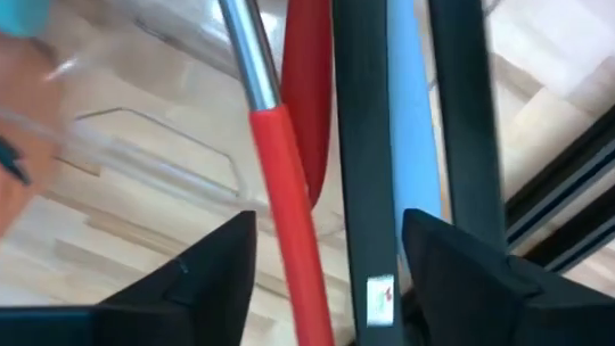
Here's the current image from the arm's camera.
Q1. Note to self: check how much farther the point at (23, 249) is from the camera than the black handle at pixel (355, 134). (in metres)
A1. 0.199 metres.

Q2. Does the camera see the point at (149, 133) at a greater distance than the point at (371, 54)?
A2. Yes.

Q3. Depth order question: does the point at (443, 72) come after the point at (178, 252) going away from the camera?
A3. No.

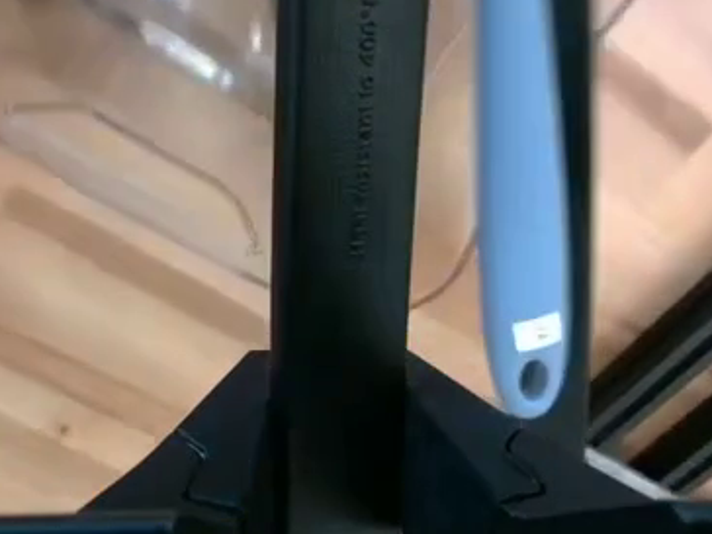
Q4. Note to self: check how much farther the grey spatula at pixel (513, 161) is from the camera than the point at (378, 216). (in metres)
A4. 0.076 metres.

Q5. Does the camera see the point at (182, 376) at a greater distance than the point at (392, 306)?
A5. Yes.

Q6. Depth order question: does the point at (28, 380) come after the point at (505, 75) going away from the camera?
A6. Yes.

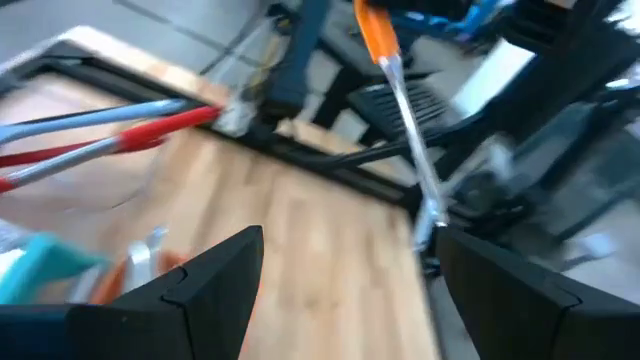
Q7. Note to self: check how much farther the point at (242, 54) is from the camera than the point at (376, 113). (in metres)
A7. 1.904 metres.

Q8. Does the camera see the point at (247, 35) at a greater distance than the point at (390, 163)?
A8. Yes.

Q9. Depth order question: does the point at (357, 187) come after the point at (311, 32) going away from the camera?
A9. Yes.

